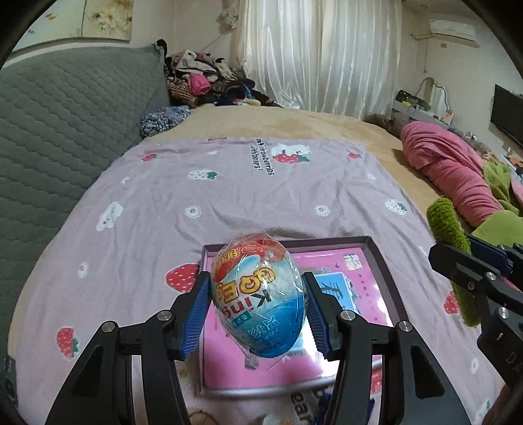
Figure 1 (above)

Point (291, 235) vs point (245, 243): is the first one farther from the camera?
yes

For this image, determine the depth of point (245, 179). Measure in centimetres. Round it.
around 54 centimetres

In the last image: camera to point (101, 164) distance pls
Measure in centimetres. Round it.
around 58 centimetres

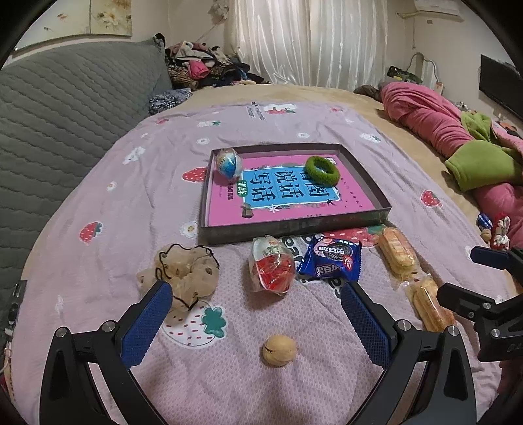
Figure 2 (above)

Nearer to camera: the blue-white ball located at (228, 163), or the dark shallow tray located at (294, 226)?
the dark shallow tray

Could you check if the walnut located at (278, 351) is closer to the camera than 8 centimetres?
no

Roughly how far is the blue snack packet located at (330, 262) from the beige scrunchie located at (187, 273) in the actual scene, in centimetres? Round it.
around 18 centimetres

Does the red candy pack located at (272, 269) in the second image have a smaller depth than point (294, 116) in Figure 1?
yes

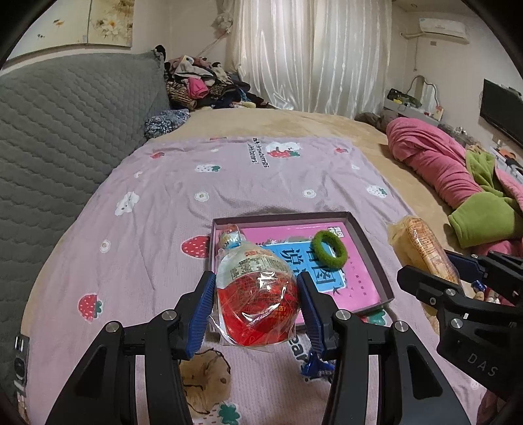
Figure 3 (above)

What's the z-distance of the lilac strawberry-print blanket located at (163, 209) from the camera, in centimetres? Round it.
around 48 centimetres

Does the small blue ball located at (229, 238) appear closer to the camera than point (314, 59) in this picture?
yes

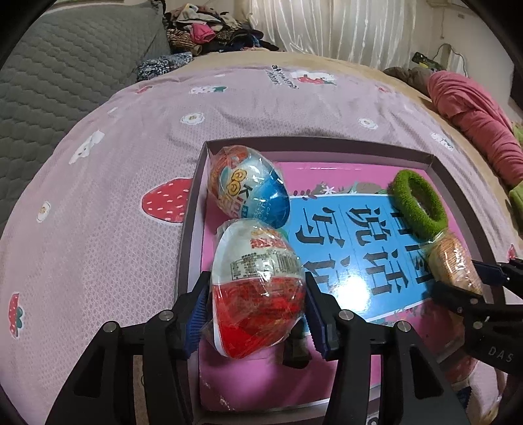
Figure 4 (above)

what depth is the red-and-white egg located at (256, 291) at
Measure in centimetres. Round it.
around 9 centimetres

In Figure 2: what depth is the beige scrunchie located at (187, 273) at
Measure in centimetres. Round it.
around 23 centimetres

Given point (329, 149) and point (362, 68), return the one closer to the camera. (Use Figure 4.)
point (329, 149)

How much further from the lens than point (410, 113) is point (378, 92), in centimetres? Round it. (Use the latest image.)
around 8 centimetres

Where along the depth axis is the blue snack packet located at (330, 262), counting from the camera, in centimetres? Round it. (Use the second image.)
around 23 centimetres

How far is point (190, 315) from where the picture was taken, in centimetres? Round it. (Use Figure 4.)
around 8 centimetres

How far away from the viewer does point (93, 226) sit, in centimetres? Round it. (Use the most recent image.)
around 16 centimetres

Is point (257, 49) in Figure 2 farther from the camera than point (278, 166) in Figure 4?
yes

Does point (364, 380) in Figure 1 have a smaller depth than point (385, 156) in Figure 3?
yes

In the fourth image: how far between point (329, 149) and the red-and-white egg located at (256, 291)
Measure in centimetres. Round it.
around 18 centimetres

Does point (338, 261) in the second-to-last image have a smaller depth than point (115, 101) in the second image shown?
yes

